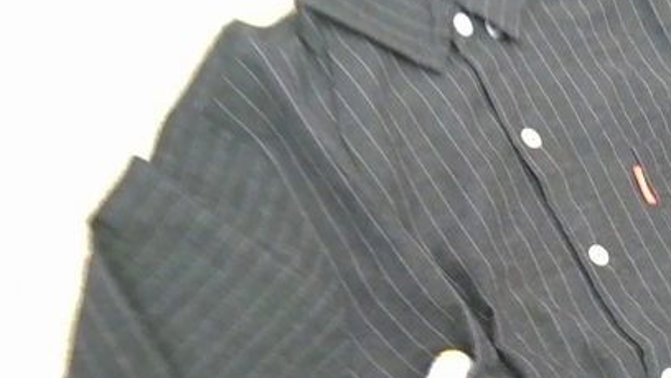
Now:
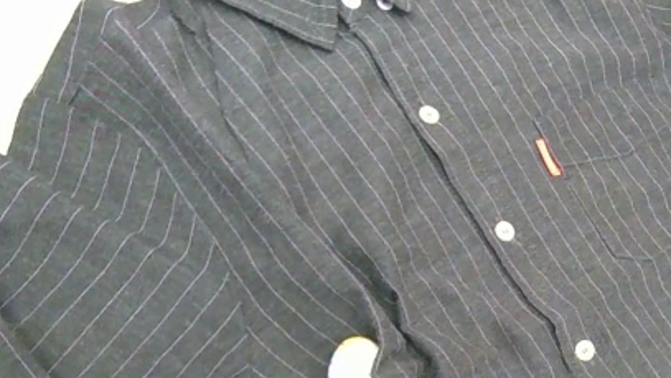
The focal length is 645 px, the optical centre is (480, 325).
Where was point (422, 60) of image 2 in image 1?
[527, 85]
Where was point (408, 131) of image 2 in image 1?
[510, 153]
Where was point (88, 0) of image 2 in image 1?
[228, 25]
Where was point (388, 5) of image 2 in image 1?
[497, 31]
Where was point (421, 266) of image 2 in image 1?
[516, 285]
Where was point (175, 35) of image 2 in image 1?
[299, 54]
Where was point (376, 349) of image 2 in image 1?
[471, 362]
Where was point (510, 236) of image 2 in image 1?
[603, 261]
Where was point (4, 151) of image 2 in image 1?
[147, 158]
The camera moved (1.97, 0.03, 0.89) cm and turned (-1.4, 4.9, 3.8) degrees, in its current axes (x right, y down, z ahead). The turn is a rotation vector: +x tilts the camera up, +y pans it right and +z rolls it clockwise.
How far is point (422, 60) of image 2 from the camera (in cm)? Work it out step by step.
Same point in image 1: (527, 85)
Lens distortion: small
Corrected for the turn = (527, 85) rotated by (1.4, -4.9, -3.8) degrees = (455, 66)
Shift in x = 455 - 422 = 33 px
Pixels from centre = 455 - 480 = -25 px
Depth = (focal length × move right - pixels from centre × move ahead) / shift = (645 × 1.97 - (-25) × 0.89) / 33 = (1270.65 - (-22.25)) / 33 = 1292.9 / 33 = 39.2 cm
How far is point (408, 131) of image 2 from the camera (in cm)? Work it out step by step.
Same point in image 1: (510, 153)
Lens distortion: small
Corrected for the turn = (510, 153) rotated by (1.4, -4.9, -3.8) degrees = (443, 136)
Shift in x = 443 - 408 = 35 px
Pixels from centre = 443 - 480 = -37 px
Depth = (focal length × move right - pixels from centre × move ahead) / shift = (645 × 1.97 - (-37) × 0.89) / 35 = (1270.65 - (-32.93)) / 35 = 1303.58 / 35 = 37.2 cm
